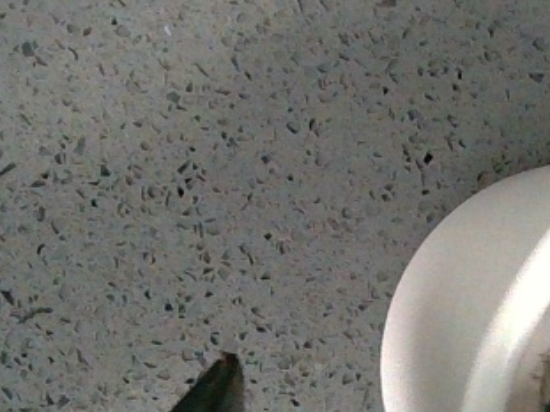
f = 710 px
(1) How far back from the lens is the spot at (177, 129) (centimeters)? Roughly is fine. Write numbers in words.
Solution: fifteen centimetres
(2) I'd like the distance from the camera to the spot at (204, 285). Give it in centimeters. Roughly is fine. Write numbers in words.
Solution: fifteen centimetres
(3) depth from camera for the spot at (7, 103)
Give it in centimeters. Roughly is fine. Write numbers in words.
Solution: fifteen centimetres
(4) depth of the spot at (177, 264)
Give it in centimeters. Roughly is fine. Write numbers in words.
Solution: fifteen centimetres
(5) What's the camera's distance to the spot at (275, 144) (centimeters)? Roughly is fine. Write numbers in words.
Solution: fifteen centimetres
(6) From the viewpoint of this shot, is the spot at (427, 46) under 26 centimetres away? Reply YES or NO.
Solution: YES
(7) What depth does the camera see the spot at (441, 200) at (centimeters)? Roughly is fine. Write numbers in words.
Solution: fifteen centimetres
